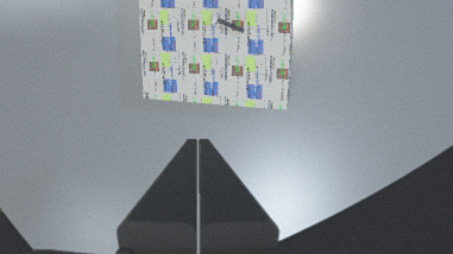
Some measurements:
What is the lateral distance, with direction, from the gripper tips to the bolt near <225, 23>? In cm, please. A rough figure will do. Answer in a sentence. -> The lateral shift required before the jaws line up with the bolt near <225, 23> is 3 centimetres right.
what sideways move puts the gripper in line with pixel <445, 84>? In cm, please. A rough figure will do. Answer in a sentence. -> In the left-right direction, pixel <445, 84> is displaced from the claw by 32 centimetres right.
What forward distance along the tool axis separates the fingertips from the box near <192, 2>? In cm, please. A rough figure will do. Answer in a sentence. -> The gripper's remaining advance to be level with the box near <192, 2> is 25 centimetres.
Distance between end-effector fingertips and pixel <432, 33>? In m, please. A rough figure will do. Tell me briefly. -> The distance separating pixel <432, 33> from the fingertips is 0.37 metres.
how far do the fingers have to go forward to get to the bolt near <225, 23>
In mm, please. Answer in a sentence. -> The axial distance from the jaws to the bolt near <225, 23> is 233 millimetres.
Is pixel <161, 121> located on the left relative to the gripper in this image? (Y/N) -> Y.
